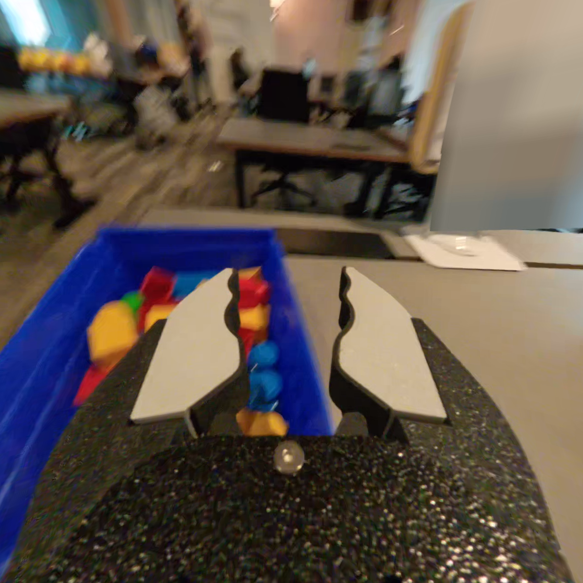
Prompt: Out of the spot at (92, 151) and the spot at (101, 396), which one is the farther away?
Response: The spot at (92, 151).

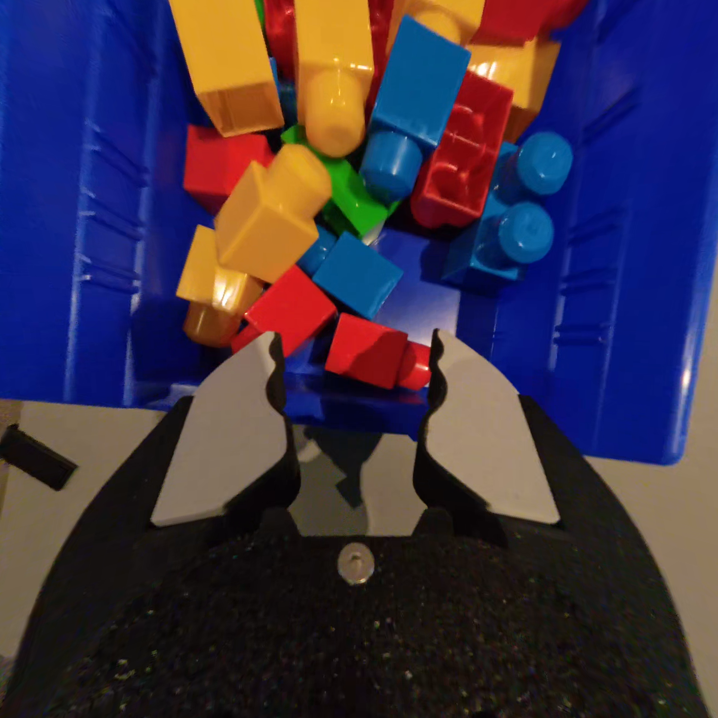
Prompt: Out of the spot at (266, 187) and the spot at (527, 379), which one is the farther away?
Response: The spot at (527, 379).

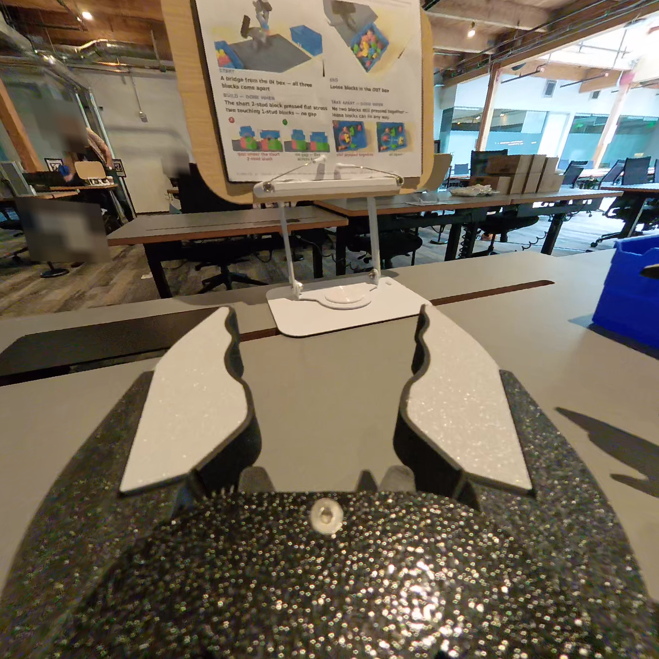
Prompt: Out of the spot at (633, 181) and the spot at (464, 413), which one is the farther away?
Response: The spot at (633, 181).

